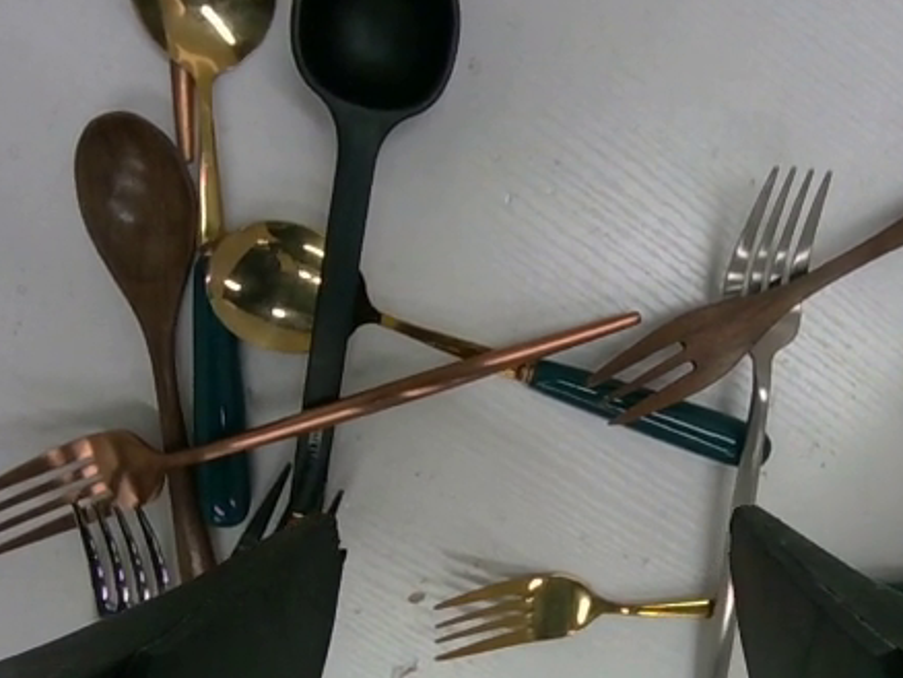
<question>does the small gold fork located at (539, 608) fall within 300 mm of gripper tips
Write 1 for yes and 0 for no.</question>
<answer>1</answer>
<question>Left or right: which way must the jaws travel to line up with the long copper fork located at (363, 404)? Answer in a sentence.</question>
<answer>The answer is left.</answer>
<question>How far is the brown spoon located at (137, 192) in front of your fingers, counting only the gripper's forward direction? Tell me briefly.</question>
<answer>119 mm forward.</answer>
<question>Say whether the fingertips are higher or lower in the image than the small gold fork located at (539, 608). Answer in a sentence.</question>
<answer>In the image, the fingertips appear higher than the small gold fork located at (539, 608).</answer>
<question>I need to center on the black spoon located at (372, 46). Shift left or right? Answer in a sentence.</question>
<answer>For the black spoon located at (372, 46), it's left.</answer>
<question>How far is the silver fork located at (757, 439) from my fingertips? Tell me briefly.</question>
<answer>approx 139 mm</answer>
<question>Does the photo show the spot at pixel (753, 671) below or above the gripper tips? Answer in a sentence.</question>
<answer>In the photo, the spot at pixel (753, 671) is below the gripper tips.</answer>
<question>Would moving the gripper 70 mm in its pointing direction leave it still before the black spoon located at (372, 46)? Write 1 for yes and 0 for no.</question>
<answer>1</answer>
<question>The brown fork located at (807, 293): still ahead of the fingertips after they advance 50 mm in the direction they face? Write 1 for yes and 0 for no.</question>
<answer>1</answer>
